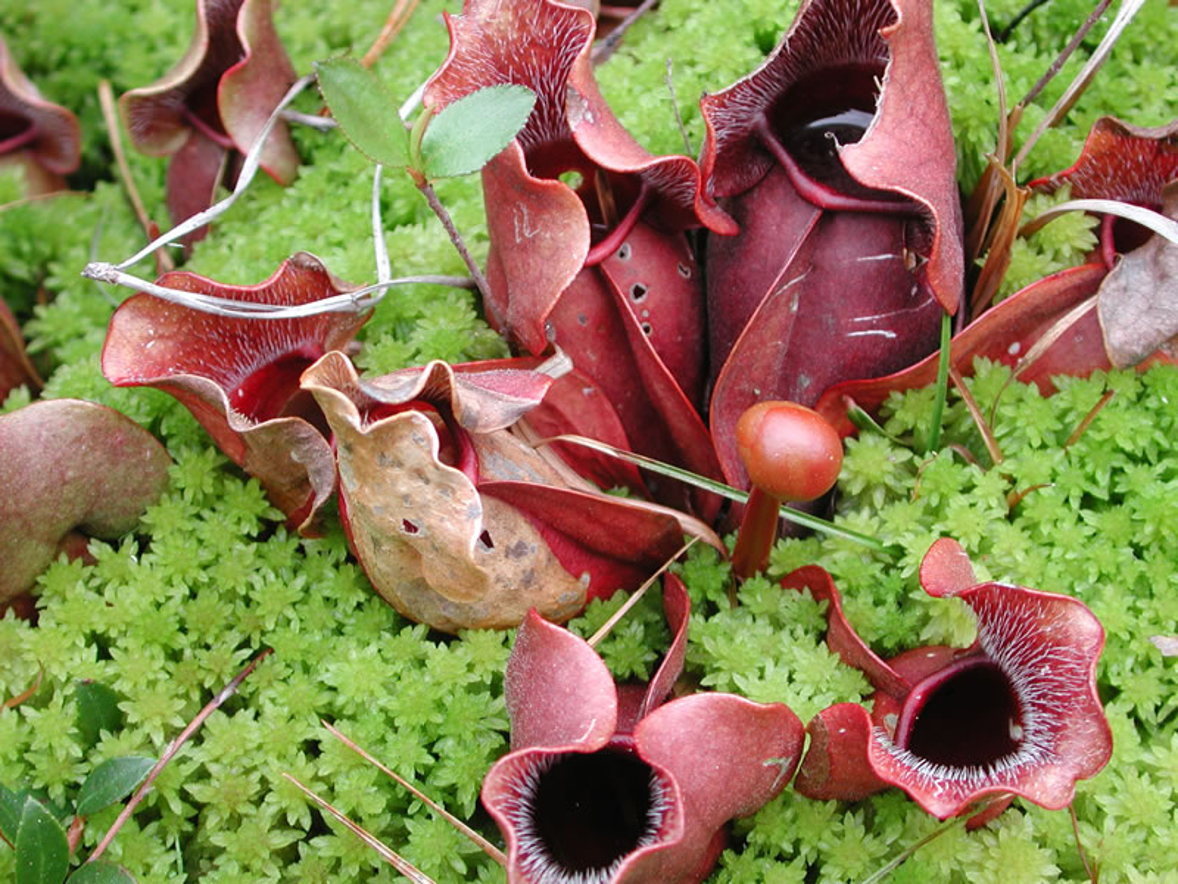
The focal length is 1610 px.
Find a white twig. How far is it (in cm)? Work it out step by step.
Pixel: (268, 311)
Endpoints: (83, 273), (468, 288)
Apparent size = √((468 - 83)² + (288 - 273)²) = 385 px
Actual size ≈ 7.5 cm
Distance from the camera = focal length × actual size / apparent size = 1610 × 7.5 / 385 = 31.4 cm
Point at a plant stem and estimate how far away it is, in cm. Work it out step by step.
Pixel: (720, 491)
Endpoints: (538, 441), (894, 550)
Apparent size = √((894 - 538)² + (550 - 441)²) = 372 px
Actual size ≈ 7.3 cm
Distance from the camera = focal length × actual size / apparent size = 1610 × 7.3 / 372 = 31.6 cm
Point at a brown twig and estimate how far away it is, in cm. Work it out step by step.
Pixel: (175, 750)
Endpoints: (86, 861), (265, 649)
Apparent size = √((265 - 86)² + (861 - 649)²) = 277 px
Actual size ≈ 5.4 cm
Distance from the camera = focal length × actual size / apparent size = 1610 × 5.4 / 277 = 31.4 cm
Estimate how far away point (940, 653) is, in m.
0.30
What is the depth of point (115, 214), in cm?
41.7
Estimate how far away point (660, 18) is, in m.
0.40
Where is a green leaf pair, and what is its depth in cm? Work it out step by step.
Pixel: (442, 130)
Endpoints: (327, 103), (513, 136)
Apparent size = √((513 - 327)² + (136 - 103)²) = 189 px
Actual size ≈ 3.4 cm
Distance from the camera = focal length × actual size / apparent size = 1610 × 3.4 / 189 = 29.0 cm
